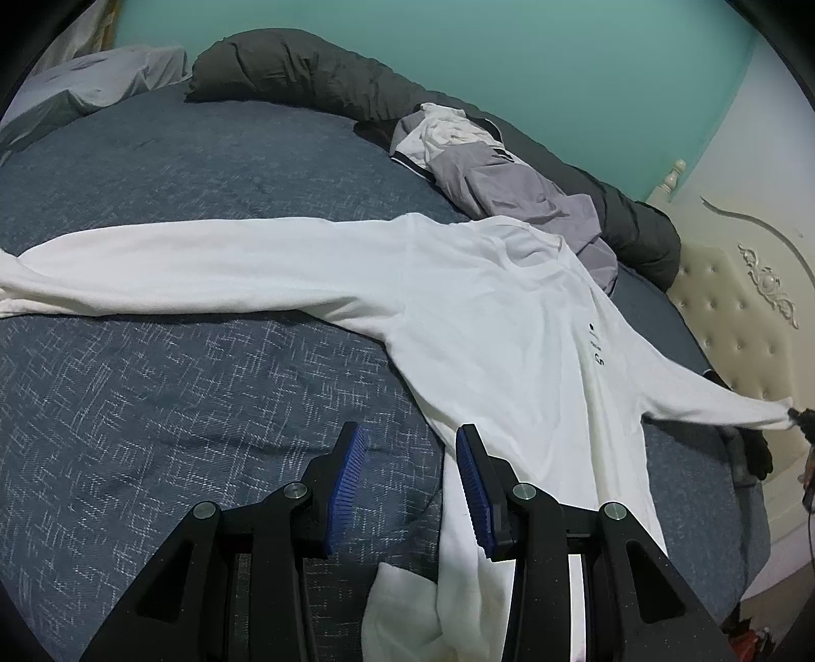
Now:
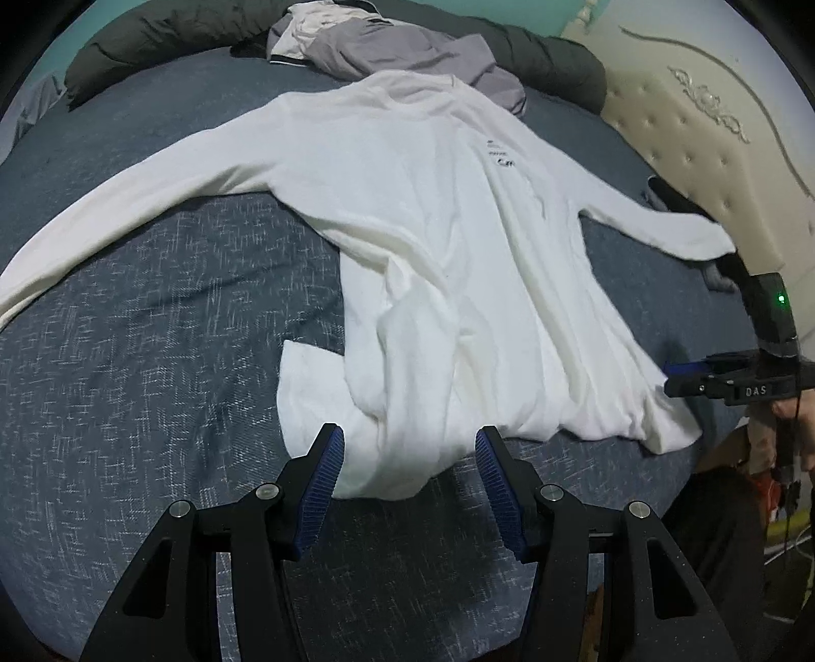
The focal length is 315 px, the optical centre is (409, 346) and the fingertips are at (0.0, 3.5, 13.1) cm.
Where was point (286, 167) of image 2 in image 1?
[406, 320]
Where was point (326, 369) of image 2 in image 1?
[417, 598]
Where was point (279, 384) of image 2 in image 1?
[367, 608]
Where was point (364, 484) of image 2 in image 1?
out of view
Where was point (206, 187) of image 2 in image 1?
[311, 306]
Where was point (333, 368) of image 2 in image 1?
[424, 597]
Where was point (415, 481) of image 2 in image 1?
out of view
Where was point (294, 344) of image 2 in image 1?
[389, 567]
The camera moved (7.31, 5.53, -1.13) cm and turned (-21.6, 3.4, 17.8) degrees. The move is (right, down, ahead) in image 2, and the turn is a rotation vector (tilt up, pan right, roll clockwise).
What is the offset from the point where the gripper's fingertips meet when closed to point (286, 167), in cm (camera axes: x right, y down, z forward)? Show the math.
Same point in image 1: (406, 320)
Lens distortion: too large to triangulate
Depth ≈ 23.5 cm
Right of the camera ≈ -11.2 cm
Down from the camera ≈ -16.3 cm
From the fingertips = (right, down, depth) - fingertips = (-11.2, -16.3, 23.5) - (0.0, 3.5, 13.1) = (-11.2, -19.8, 10.4) cm
Between the fingers? no
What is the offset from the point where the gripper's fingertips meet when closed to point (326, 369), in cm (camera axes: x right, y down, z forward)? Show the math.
Same point in image 1: (417, 598)
Lens distortion: too large to triangulate
Depth ≈ 17.4 cm
Right of the camera = (x - centre x) · depth / focal length = (326 - 409) · 17.4 / 315 = -4.6 cm
Down from the camera = (y - centre y) · depth / focal length = (369 - 346) · 17.4 / 315 = 1.3 cm
From the fingertips = (right, down, depth) - fingertips = (-4.6, 1.3, 17.4) - (0.0, 3.5, 13.1) = (-4.6, -2.2, 4.3) cm
Between the fingers? no
